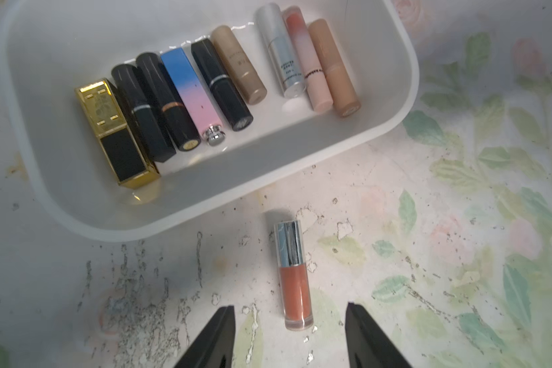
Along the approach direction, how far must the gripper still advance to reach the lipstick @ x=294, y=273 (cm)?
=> Around 6.1 centimeters.
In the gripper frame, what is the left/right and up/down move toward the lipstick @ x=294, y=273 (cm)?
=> Right: 0.4 centimeters and down: 4.7 centimeters.
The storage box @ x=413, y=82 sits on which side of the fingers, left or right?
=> Right.
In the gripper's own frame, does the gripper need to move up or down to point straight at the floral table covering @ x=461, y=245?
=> Down.
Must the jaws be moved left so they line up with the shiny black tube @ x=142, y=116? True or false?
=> True.
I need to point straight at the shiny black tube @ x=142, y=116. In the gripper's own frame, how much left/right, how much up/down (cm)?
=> Left: 11.3 centimeters and up: 5.2 centimeters.
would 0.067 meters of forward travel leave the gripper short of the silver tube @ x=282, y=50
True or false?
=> True.
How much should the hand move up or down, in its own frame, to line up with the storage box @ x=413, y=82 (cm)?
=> Up: 7.5 centimeters.
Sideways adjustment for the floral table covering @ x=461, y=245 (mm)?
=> Right: 162 millimeters.
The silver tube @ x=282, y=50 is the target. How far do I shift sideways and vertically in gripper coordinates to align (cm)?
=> Left: 0.7 centimeters and up: 9.6 centimeters.
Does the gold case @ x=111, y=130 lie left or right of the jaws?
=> Left.
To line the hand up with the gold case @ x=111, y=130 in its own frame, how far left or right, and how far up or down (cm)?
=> Left: 13.1 centimeters and up: 4.5 centimeters.
